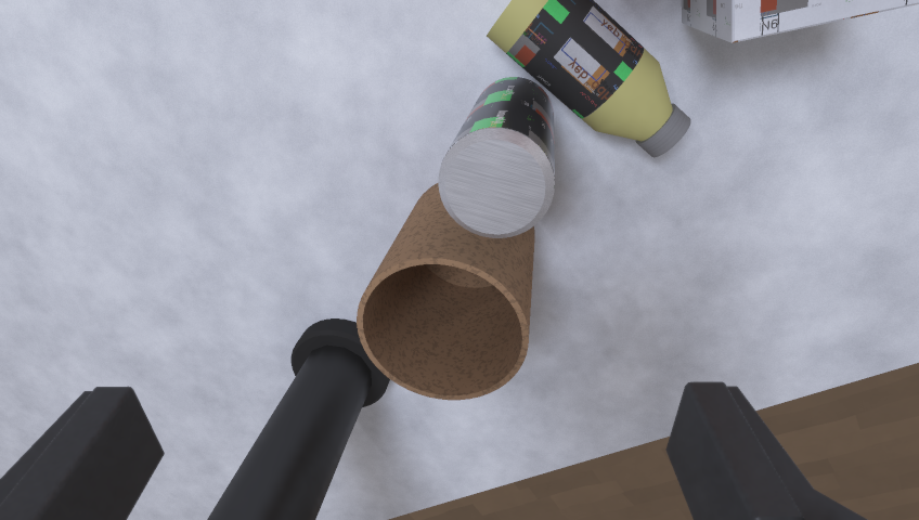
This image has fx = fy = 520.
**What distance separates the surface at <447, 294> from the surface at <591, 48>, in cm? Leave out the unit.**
20.3

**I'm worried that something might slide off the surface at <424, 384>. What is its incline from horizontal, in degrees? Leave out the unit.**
89

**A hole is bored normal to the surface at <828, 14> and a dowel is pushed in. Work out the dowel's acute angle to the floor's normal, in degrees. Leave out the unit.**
1

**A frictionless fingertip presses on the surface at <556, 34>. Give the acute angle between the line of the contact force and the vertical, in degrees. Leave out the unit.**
4

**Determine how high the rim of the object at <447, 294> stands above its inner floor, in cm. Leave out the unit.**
12.2

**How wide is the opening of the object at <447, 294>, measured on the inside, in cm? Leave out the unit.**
9.0

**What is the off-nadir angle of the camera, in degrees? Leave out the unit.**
30

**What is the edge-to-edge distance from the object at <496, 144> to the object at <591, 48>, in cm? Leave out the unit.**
0.5

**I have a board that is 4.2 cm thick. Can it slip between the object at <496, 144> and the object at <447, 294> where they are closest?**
no

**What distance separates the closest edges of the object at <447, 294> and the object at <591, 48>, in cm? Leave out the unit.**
7.2

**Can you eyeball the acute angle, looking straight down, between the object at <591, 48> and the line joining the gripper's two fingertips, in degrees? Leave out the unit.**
38

